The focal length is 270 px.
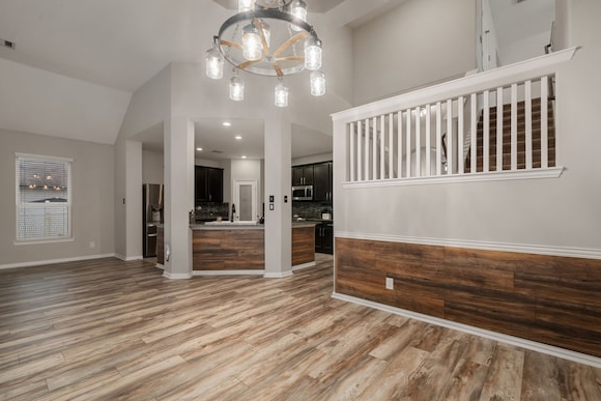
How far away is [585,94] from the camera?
81.2 inches

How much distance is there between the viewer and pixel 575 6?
83.2 inches

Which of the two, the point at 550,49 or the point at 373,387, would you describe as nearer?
the point at 373,387

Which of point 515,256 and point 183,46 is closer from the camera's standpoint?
point 515,256

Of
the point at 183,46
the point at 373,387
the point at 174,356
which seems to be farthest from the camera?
the point at 183,46

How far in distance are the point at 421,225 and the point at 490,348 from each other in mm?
1186

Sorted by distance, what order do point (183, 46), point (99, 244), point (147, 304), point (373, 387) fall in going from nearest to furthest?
point (373, 387) → point (147, 304) → point (183, 46) → point (99, 244)

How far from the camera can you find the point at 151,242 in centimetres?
626

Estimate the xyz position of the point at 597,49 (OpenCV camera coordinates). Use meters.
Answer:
(2.21, -1.13, 2.04)

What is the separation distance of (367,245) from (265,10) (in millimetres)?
2491

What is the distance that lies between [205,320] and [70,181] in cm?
547

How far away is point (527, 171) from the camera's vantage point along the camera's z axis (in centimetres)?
224

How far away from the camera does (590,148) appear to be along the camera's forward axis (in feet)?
6.64

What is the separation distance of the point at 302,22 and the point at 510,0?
666cm

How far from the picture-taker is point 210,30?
398 centimetres

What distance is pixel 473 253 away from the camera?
98.0 inches

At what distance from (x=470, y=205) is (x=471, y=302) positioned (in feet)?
2.94

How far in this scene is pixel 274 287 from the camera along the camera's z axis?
385cm

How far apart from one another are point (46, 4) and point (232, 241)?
13.0 feet

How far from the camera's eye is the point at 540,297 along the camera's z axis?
2157 mm

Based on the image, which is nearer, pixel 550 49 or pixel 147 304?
pixel 147 304

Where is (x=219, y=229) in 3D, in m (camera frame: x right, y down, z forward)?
(-1.39, 0.50, 4.56)

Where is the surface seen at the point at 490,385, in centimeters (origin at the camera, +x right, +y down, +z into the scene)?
(122, 119, 169)
